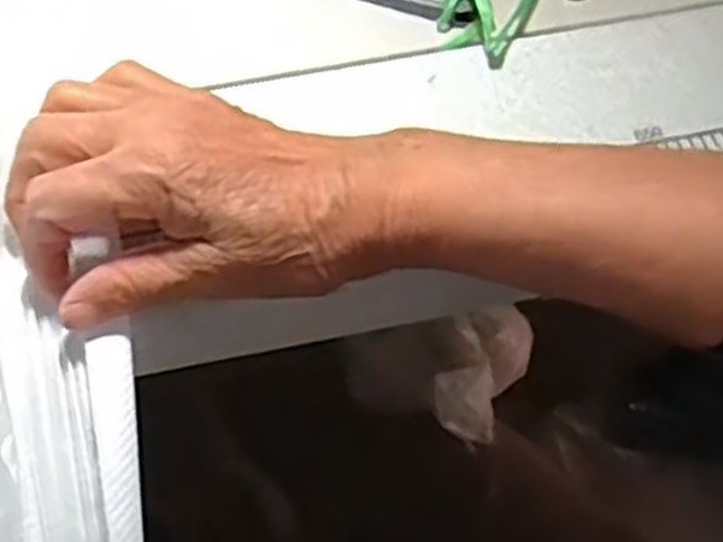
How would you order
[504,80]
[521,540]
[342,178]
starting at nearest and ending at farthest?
1. [342,178]
2. [504,80]
3. [521,540]

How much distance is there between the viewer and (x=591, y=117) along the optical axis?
1.277ft

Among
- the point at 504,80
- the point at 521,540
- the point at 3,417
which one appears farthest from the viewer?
the point at 521,540

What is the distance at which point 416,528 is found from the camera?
22.06 inches

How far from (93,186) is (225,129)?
4.8 centimetres

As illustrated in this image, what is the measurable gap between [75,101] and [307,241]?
0.097 metres

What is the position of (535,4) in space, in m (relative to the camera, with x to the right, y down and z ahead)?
(0.075, -0.116, 0.418)

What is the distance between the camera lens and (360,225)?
0.996ft

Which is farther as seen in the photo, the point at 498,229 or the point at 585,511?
the point at 585,511

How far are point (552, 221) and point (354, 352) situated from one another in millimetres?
294

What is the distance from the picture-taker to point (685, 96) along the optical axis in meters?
0.404

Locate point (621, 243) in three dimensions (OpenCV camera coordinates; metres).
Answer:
(0.081, -0.008, 0.297)

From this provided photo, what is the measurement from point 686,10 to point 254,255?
0.243 metres

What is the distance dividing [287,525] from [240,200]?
25.01 inches

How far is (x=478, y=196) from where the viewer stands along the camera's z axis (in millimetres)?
303

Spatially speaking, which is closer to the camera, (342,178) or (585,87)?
(342,178)

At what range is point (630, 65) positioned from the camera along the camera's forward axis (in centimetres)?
40.8

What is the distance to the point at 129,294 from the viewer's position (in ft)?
0.988

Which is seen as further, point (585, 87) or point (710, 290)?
point (585, 87)

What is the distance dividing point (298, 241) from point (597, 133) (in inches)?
5.95

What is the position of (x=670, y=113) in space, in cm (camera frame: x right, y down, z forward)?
(12.6, -6.4, 39.8)

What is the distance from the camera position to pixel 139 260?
0.300 metres

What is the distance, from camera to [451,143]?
0.322m
